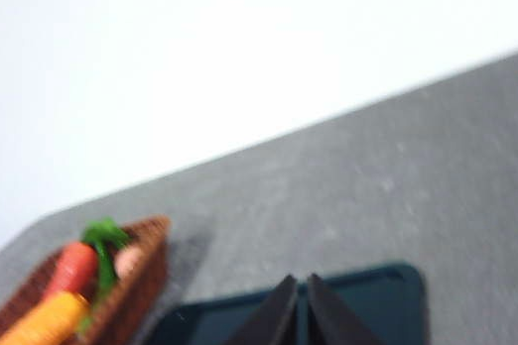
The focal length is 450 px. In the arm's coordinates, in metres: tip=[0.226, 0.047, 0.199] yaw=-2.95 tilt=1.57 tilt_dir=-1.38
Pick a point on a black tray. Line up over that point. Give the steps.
Black tray: at (371, 311)
Where the gripper would land: below the image
Gap right in the image ≈ -0.015 m
Gap up in the image ≈ 0.184 m
Image right, in the arm's axes = (cos(yaw), sin(yaw)) = (cos(-2.95), sin(-2.95)) = (-0.982, -0.190)
Image up, in the arm's axes = (-sin(yaw), cos(yaw)) = (0.190, -0.982)
Move = gap right · image right + gap up · image up = -0.015 · (-0.982, -0.190) + 0.184 · (0.190, -0.982) = (0.050, -0.178) m
Target = tip + move = (0.226, 0.047) + (0.050, -0.178) = (0.276, -0.131) m
Length of the move = √(0.050² + (-0.178)²) = 0.185 m
Lined up before the move (within 0.02 m)? 0.185 ≥ 0.02, so no
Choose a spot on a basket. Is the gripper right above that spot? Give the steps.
Basket: at (124, 315)
Where the gripper would land: below the image
Gap right in the image ≈ -0.246 m
Gap up in the image ≈ 0.259 m
Image right, in the arm's axes = (cos(yaw), sin(yaw)) = (cos(-2.95), sin(-2.95)) = (-0.982, -0.190)
Image up, in the arm's axes = (-sin(yaw), cos(yaw)) = (0.190, -0.982)
Move = gap right · image right + gap up · image up = -0.246 · (-0.982, -0.190) + 0.259 · (0.190, -0.982) = (0.291, -0.208) m
Target = tip + move = (0.226, 0.047) + (0.291, -0.208) = (0.517, -0.161) m
Length of the move = √(0.291² + (-0.208)²) = 0.358 m
Lined up (within 0.02 m)? 0.358 ≥ 0.02, so no
